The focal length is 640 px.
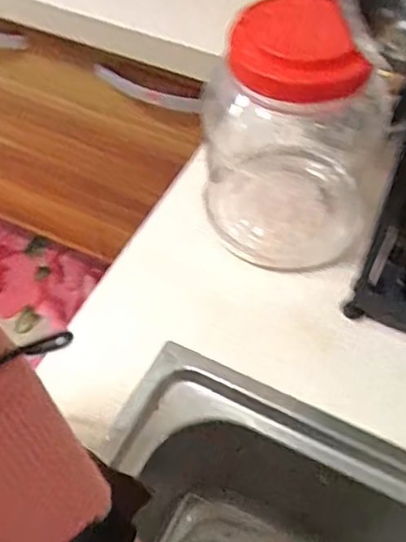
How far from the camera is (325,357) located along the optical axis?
62.4 cm

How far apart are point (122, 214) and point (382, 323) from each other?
2.403 feet

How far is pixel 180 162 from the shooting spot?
104.9cm

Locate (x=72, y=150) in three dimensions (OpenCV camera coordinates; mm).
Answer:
(-237, -218, 1171)

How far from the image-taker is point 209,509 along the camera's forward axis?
0.660 m

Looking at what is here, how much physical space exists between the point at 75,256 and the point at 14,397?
1183 millimetres

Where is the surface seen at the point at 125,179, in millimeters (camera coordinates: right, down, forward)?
(-140, -164, 1163)

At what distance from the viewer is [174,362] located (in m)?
0.566

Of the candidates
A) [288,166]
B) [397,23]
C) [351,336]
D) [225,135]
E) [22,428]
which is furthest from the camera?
[288,166]

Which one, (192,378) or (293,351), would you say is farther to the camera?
(293,351)

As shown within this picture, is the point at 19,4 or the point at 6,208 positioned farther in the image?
the point at 6,208

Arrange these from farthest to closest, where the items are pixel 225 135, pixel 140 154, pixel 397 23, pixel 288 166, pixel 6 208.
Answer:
pixel 6 208
pixel 140 154
pixel 288 166
pixel 225 135
pixel 397 23

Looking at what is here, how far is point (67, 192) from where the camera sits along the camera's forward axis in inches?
49.81

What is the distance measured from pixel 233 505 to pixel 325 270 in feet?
0.879

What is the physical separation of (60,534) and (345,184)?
0.474 metres

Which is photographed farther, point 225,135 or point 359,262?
point 359,262

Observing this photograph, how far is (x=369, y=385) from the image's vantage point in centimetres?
61.4

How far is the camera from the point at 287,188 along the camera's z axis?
2.227 ft

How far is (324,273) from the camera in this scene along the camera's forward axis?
63.1cm

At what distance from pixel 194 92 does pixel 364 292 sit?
42.5 cm

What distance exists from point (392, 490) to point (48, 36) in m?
0.796

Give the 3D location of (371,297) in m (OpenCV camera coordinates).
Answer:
(0.156, 0.025, 0.591)

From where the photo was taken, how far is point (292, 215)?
2.201ft
